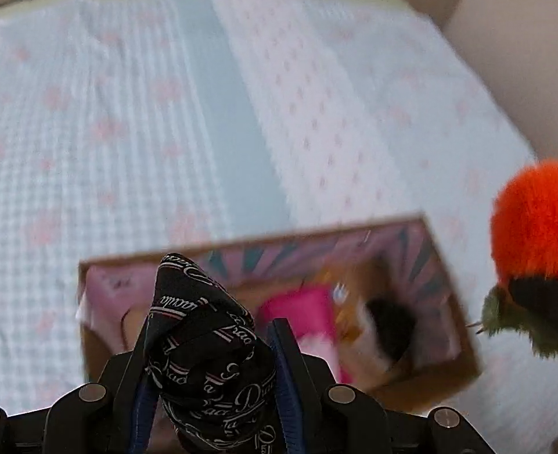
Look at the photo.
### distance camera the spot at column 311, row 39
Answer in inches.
26.8 in

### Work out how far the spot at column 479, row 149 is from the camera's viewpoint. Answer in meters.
0.665 m

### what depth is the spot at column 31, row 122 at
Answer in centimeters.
44.5 cm

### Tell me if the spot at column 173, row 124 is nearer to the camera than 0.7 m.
yes

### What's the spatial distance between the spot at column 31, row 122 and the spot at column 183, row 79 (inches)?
10.2 in

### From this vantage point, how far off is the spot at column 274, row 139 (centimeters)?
53.0 cm

